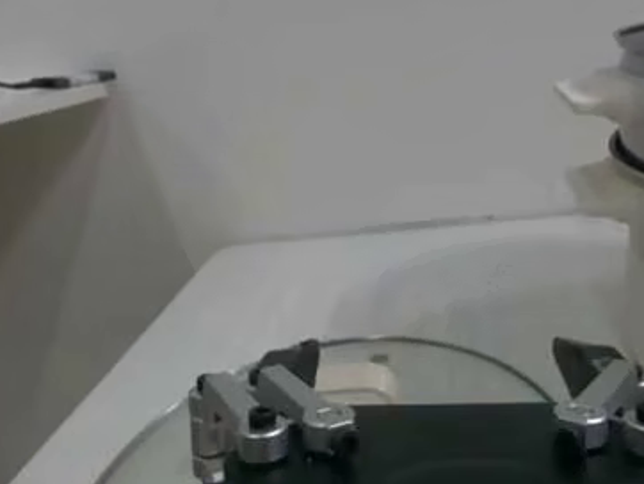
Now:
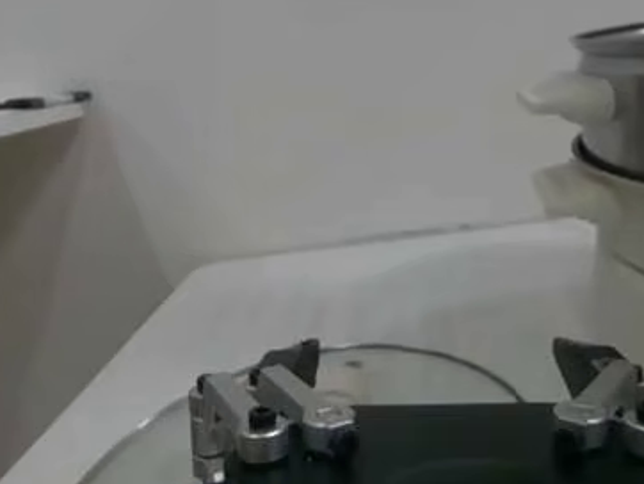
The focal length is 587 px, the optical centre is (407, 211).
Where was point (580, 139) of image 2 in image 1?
[618, 137]
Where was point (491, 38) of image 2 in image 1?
[522, 27]
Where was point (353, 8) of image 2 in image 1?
out of view
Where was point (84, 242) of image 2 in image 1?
[106, 222]
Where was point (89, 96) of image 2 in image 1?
[113, 76]
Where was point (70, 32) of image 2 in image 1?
[95, 11]
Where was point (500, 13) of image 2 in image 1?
[532, 2]
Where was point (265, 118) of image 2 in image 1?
[290, 102]
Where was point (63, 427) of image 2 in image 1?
[89, 410]
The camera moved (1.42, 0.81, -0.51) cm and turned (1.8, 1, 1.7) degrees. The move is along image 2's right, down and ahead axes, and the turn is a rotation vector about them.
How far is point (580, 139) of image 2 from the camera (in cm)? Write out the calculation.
Match in image 1: (618, 137)
Lens distortion: small
Without the rotation = (618, 137) rotated by (-1.8, -1, -1.7) degrees = (604, 150)
Parallax in x = 604 - 580 = 24 px
Pixels from centre = 604 - 407 = 197 px
Depth = (focal length × move right - pixels from centre × move ahead) / parallax = (587 × 1.42 - 197 × (-0.51)) / 24 = (833.54 - (-100.47)) / 24 = 934.01 / 24 = 38.9 cm
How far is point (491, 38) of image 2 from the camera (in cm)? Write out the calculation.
Match in image 1: (522, 27)
Lens distortion: small
Without the rotation = (522, 27) rotated by (-1.8, -1, -1.7) degrees = (505, 44)
Parallax in x = 505 - 491 = 14 px
Pixels from centre = 505 - 407 = 98 px
Depth = (focal length × move right - pixels from centre × move ahead) / parallax = (587 × 1.42 - 98 × (-0.51)) / 14 = (833.54 - (-49.98)) / 14 = 883.52 / 14 = 63.1 cm
